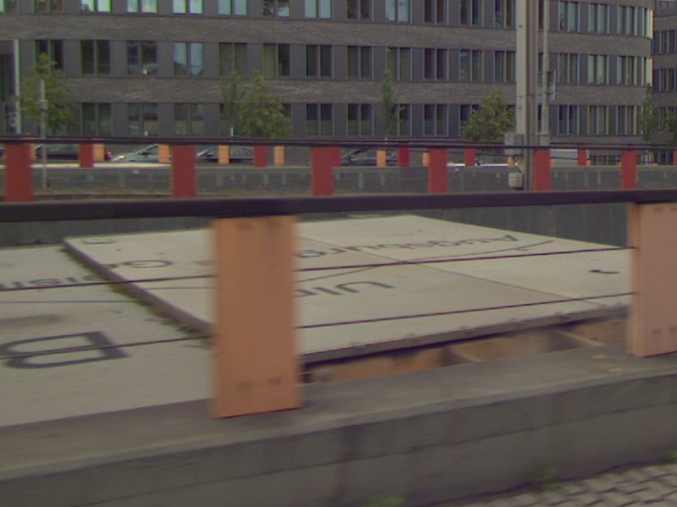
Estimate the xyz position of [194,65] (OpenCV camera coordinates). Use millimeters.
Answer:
(-8804, -11151, 57543)

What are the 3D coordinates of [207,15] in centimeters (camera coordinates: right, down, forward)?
(-801, -1417, 5724)

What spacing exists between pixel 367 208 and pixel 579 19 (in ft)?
190

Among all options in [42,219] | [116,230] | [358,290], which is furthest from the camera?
[42,219]

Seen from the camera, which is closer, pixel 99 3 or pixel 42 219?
pixel 42 219

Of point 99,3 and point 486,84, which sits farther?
point 486,84

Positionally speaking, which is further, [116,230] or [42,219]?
[42,219]

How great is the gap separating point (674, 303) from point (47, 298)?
4684 millimetres

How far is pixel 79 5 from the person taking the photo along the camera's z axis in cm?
5648

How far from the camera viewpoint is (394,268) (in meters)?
7.29

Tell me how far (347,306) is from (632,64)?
219ft

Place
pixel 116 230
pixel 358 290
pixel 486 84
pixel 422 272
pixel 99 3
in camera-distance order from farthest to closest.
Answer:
pixel 486 84 > pixel 99 3 > pixel 116 230 > pixel 422 272 > pixel 358 290

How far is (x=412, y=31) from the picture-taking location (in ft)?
199

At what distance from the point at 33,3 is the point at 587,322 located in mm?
56651

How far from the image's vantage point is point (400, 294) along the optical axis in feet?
20.1

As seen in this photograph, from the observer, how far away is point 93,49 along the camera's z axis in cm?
5715

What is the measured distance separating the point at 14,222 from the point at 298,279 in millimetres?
8930

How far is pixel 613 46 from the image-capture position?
6631 cm

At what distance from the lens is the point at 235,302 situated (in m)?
6.10

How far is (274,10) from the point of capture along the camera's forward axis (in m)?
57.9

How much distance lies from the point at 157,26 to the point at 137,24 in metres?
1.10

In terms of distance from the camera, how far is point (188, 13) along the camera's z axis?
5708 cm

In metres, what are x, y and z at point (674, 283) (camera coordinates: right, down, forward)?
(1.59, 0.14, 4.23)
